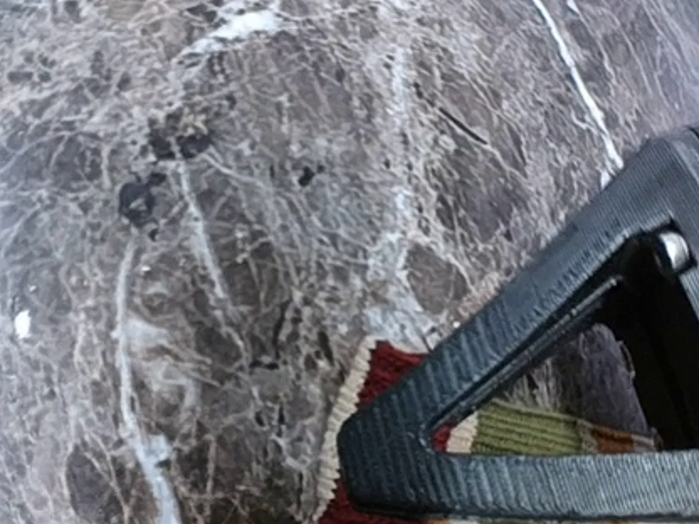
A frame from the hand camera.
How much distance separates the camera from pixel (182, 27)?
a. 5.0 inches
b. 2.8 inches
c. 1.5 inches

a

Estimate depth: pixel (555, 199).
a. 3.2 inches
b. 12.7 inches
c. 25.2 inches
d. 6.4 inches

d

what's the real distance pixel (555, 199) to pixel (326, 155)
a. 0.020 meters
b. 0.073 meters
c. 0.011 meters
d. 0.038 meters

b

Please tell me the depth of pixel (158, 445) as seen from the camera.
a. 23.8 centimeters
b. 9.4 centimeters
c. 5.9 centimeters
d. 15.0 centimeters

b

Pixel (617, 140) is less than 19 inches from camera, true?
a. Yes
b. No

a

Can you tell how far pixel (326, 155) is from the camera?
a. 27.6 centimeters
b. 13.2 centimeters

b

